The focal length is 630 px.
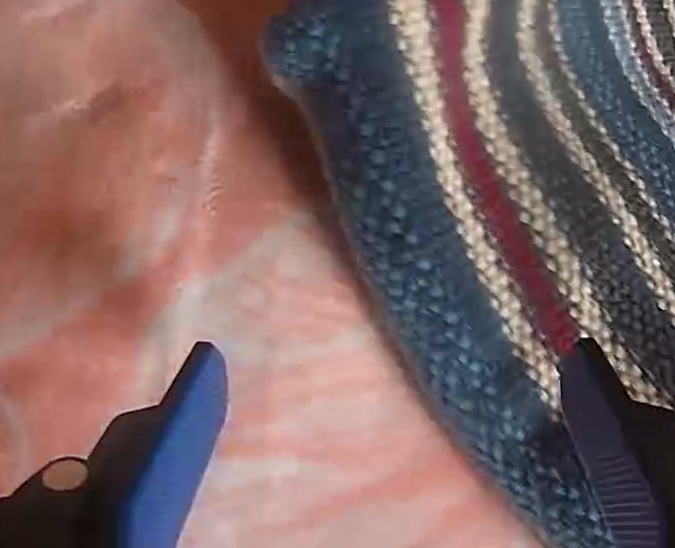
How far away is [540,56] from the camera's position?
19.6 centimetres

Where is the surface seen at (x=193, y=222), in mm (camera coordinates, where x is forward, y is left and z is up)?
(154, 36, 12)

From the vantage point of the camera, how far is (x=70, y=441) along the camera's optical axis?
12.7cm

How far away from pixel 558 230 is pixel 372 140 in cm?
6.1

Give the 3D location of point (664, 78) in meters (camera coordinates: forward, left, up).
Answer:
(0.221, -0.133, 0.077)

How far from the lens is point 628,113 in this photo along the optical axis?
0.20m

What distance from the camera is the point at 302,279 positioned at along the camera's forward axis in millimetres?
158

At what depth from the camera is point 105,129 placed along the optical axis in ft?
0.50

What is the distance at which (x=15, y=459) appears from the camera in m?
0.12

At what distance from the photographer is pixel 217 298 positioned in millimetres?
149

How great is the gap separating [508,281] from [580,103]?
8.0cm

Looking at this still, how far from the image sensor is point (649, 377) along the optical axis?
6.46 inches

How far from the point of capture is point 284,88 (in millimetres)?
160

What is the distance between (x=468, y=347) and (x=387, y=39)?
84 millimetres

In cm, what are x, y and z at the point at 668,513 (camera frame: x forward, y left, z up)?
(6.9, -4.2, -3.3)

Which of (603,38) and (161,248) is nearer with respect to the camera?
(161,248)

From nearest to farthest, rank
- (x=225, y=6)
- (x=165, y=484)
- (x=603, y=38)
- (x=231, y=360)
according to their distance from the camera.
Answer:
1. (x=165, y=484)
2. (x=231, y=360)
3. (x=225, y=6)
4. (x=603, y=38)

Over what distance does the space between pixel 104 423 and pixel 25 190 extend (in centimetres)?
5.9

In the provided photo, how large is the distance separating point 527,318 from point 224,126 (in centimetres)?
9.6

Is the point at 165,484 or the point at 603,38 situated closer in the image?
the point at 165,484

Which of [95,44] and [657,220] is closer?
[95,44]

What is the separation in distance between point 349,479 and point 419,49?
115mm

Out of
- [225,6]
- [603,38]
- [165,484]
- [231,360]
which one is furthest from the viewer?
[603,38]
